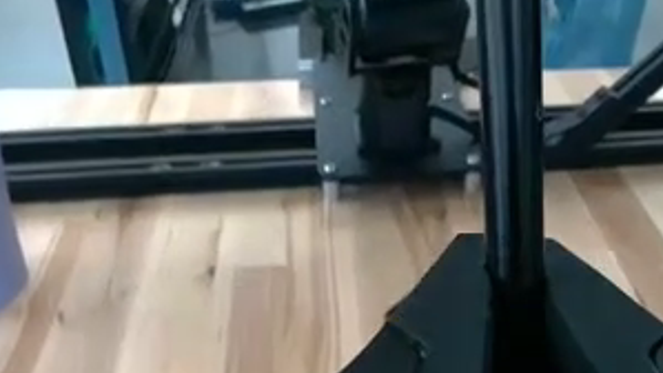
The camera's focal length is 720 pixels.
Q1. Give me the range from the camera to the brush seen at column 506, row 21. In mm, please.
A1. Roughly 78 mm from the viewpoint.

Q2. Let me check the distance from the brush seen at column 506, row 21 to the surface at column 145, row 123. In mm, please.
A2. My estimate is 598 mm.

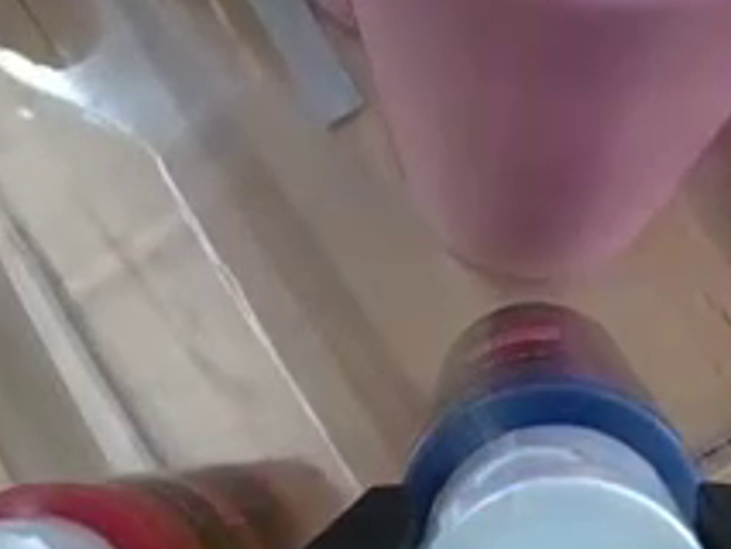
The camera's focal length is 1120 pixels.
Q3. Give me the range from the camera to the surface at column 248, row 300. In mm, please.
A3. Roughly 213 mm from the viewpoint.

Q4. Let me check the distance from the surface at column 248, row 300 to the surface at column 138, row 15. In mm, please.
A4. My estimate is 60 mm.

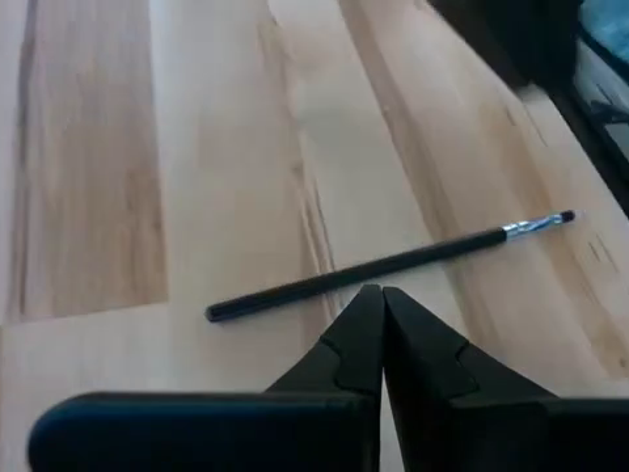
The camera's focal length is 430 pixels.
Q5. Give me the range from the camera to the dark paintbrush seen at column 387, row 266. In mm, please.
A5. Roughly 138 mm from the viewpoint.

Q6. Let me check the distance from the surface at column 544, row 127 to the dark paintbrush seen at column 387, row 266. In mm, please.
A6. My estimate is 116 mm.

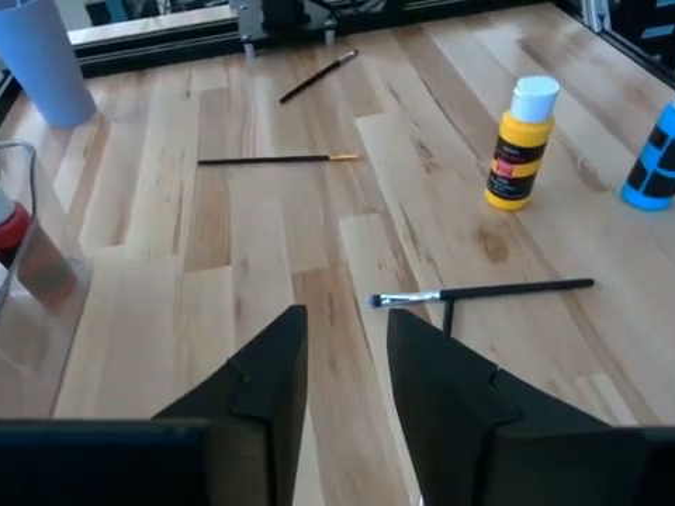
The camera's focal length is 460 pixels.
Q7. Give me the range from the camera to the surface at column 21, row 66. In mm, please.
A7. Roughly 450 mm from the viewpoint.

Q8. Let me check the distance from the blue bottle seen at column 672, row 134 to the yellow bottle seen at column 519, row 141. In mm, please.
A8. My estimate is 99 mm.

